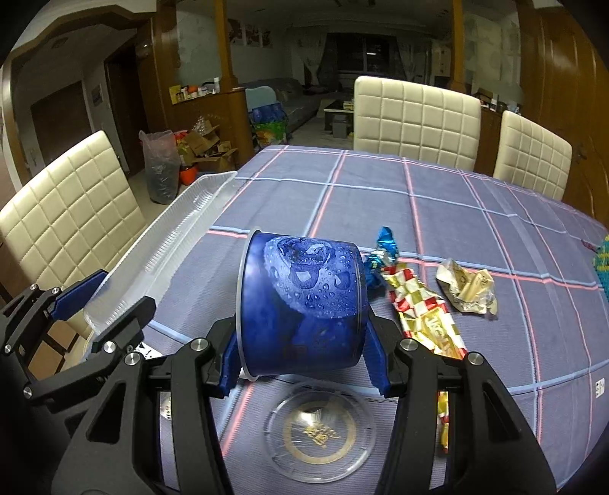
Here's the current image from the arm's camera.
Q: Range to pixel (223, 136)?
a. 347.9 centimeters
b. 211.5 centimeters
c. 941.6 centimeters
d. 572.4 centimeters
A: b. 211.5 centimeters
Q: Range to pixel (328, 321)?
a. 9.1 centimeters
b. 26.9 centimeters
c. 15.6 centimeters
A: a. 9.1 centimeters
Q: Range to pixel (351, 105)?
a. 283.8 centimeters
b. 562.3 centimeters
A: a. 283.8 centimeters
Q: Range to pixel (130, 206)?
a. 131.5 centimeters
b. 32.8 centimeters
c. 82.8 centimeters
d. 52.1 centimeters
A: d. 52.1 centimeters
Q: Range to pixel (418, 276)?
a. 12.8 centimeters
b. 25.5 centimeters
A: b. 25.5 centimeters
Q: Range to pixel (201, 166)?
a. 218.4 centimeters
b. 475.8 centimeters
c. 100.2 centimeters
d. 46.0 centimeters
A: a. 218.4 centimeters
